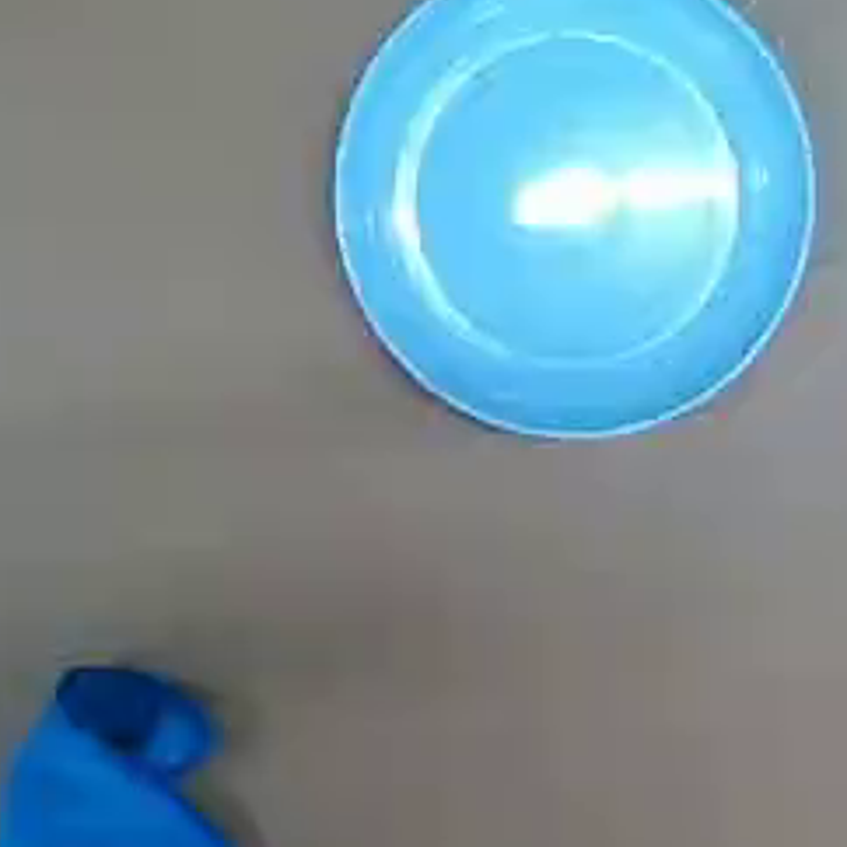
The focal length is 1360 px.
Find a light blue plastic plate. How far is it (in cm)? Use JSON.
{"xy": [572, 155], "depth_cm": 57.1}
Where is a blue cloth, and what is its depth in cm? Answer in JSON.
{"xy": [96, 838], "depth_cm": 58.2}
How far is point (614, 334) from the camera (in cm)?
58.5
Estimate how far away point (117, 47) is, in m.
0.57
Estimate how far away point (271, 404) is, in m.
0.59
